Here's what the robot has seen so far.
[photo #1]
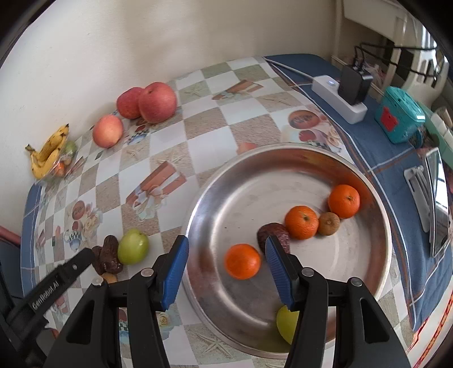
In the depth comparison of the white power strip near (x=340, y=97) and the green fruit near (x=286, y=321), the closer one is the green fruit.
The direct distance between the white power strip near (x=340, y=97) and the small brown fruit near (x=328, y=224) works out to 22.9 cm.
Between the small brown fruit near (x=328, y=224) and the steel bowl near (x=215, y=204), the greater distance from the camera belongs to the steel bowl.
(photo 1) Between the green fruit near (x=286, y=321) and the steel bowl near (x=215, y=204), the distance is 14.8 cm.
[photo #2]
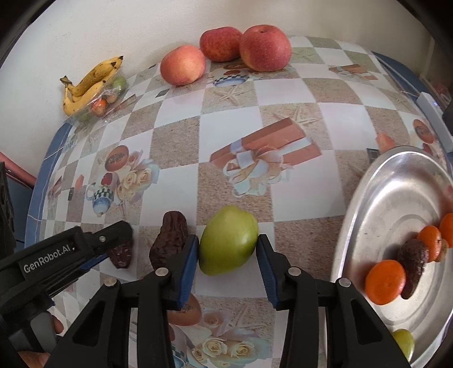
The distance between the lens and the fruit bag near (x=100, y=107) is 26.9 cm.
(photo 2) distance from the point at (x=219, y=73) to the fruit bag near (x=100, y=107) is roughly 26.6 cm
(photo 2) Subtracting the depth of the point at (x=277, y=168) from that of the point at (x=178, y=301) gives -8.6 cm.
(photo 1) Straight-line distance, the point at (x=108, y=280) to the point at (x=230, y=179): 21.7 cm.
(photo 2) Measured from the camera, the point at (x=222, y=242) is 10.7 cm away.
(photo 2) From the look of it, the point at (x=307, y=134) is 14.9 cm from the camera.
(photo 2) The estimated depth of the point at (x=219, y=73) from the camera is 22.8 cm.
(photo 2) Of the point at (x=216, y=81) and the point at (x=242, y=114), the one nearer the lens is the point at (x=242, y=114).
